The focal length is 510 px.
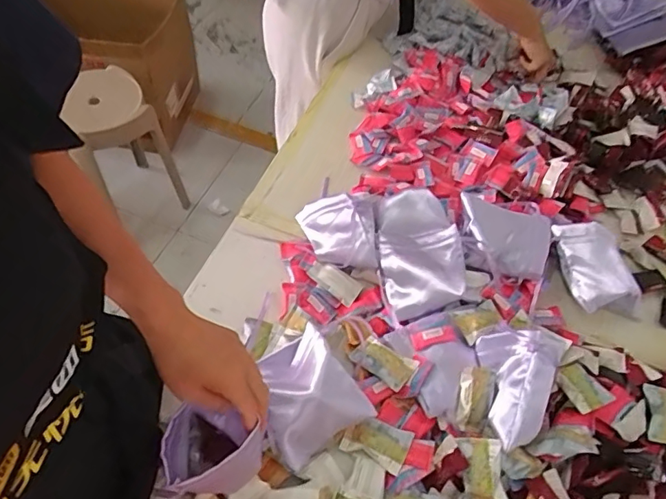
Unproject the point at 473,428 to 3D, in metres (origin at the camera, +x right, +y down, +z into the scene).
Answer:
(0.172, 0.220, 0.630)

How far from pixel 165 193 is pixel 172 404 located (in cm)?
136.3

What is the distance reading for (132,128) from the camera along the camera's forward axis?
1797mm

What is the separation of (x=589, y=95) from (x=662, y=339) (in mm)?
525

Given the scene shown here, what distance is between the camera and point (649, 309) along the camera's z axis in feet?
2.498

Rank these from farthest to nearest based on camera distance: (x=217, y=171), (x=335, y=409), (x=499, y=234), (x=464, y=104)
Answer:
(x=217, y=171), (x=464, y=104), (x=499, y=234), (x=335, y=409)

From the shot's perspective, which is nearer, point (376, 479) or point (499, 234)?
point (376, 479)

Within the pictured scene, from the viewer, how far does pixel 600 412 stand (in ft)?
2.090

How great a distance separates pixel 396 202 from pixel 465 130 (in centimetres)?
24.1

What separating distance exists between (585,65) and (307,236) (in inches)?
32.50

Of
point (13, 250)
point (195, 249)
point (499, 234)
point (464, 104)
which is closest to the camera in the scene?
point (13, 250)

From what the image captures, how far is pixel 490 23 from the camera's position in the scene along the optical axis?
1114 mm

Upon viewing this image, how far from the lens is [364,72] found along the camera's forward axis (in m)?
1.084

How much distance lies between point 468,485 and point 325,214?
411 millimetres

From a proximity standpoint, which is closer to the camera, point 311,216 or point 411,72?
point 311,216

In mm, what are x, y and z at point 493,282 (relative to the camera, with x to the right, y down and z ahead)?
(234, 48, 748)

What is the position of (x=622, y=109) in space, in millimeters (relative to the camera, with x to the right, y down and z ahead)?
(558, -270, 992)

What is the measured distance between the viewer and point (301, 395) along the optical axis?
22.99 inches

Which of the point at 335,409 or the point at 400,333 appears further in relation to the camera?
the point at 400,333

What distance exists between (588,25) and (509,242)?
0.747 meters

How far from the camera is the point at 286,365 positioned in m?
0.653

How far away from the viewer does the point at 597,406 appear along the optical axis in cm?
63.9

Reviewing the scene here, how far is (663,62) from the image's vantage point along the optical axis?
107.6 cm
